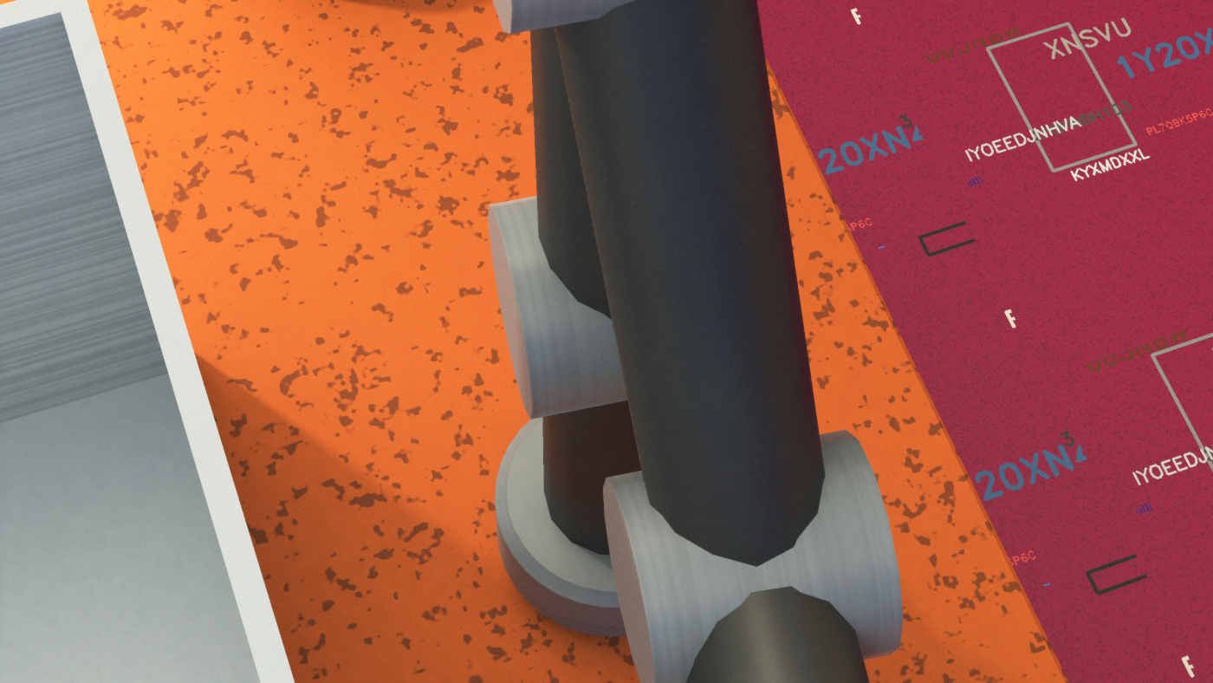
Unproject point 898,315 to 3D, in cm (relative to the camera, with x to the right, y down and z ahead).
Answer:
(19.3, -1.7, 156.6)

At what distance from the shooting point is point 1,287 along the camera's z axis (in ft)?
2.472

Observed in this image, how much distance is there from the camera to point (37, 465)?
2.692ft

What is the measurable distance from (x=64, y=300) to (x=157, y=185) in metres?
0.114

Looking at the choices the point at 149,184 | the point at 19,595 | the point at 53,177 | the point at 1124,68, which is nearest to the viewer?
the point at 53,177

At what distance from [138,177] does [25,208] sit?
11.2 cm

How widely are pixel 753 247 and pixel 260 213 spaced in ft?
1.183

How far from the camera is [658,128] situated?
528 millimetres

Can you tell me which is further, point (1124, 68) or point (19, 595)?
point (1124, 68)

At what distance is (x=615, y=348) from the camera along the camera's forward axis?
0.636 metres

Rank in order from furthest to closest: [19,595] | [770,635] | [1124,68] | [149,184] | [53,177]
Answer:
[1124,68] → [149,184] → [19,595] → [53,177] → [770,635]

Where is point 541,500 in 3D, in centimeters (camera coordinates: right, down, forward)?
(-2.1, 5.3, 78.3)

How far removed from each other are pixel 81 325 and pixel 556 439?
7.02 inches

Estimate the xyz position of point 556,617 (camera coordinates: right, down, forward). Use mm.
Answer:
(-17, 92, 791)

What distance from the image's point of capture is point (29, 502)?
0.814 meters

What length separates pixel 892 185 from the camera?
1.613 metres

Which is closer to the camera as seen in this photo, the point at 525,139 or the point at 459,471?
the point at 459,471

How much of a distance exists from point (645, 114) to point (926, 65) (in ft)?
3.812

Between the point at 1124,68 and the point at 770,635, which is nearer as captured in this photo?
the point at 770,635

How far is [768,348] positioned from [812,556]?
0.063m

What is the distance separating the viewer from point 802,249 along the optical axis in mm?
869

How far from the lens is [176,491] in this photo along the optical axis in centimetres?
81.7

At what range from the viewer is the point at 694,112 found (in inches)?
20.72
